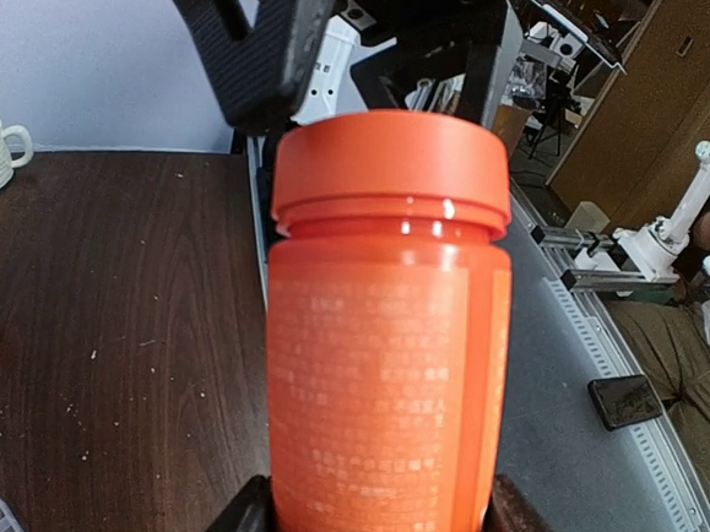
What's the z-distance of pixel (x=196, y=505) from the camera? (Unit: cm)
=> 28.2 cm
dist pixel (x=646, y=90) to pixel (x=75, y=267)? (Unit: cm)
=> 303.1 cm
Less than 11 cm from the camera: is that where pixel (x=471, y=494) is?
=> yes
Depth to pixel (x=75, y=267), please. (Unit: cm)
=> 40.1 cm
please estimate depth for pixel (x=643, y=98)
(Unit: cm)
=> 211.8 cm
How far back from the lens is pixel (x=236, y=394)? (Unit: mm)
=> 366 mm
